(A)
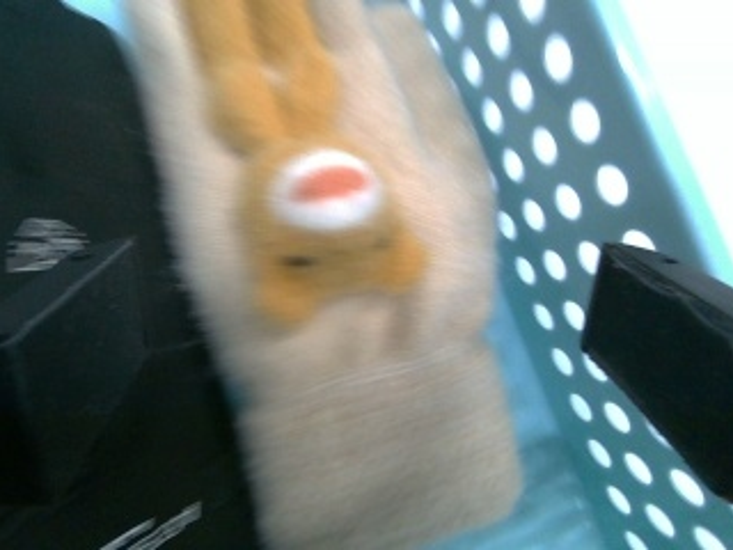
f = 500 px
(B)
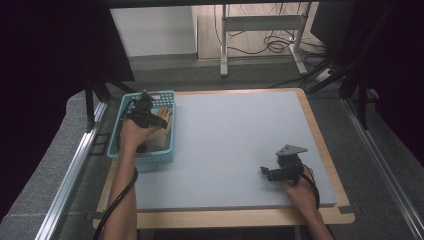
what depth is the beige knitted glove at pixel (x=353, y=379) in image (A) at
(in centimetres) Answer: Around 15 centimetres.
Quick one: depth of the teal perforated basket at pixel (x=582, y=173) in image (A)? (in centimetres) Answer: Around 12 centimetres.
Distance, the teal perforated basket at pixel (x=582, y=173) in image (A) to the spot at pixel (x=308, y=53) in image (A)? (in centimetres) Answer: Around 10 centimetres.
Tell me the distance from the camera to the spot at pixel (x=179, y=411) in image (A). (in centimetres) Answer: Around 14 centimetres.
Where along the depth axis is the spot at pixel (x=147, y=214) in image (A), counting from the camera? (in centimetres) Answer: Around 15 centimetres.
